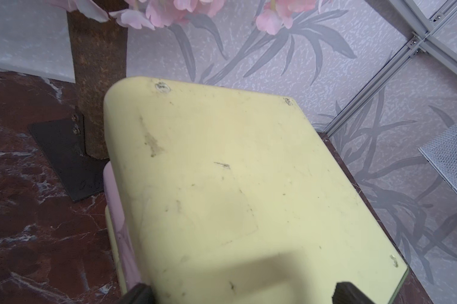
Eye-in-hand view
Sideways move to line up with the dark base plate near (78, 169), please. left 246 millimetres
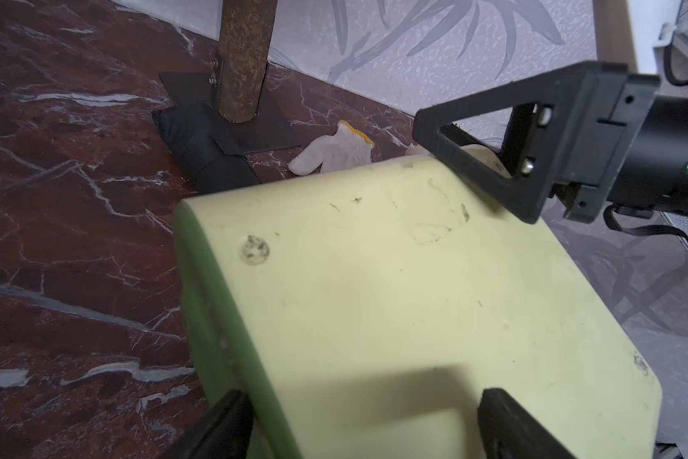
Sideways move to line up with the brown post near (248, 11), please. left 120 millimetres
